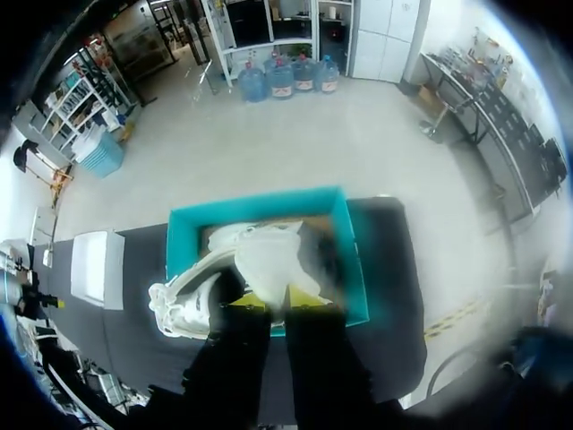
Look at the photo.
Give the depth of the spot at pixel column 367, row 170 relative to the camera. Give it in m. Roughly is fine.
Estimated at 1.42 metres.
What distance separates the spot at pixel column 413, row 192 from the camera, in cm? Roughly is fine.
It's 131 centimetres away.
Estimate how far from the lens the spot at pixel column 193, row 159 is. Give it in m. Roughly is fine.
Maybe 1.66 metres.
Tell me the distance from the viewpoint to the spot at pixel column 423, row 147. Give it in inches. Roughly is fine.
58 inches, roughly.
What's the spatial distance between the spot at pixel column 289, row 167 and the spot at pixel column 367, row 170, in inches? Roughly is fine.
Roughly 26 inches.
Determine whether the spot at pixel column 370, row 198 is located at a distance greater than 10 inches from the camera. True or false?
true
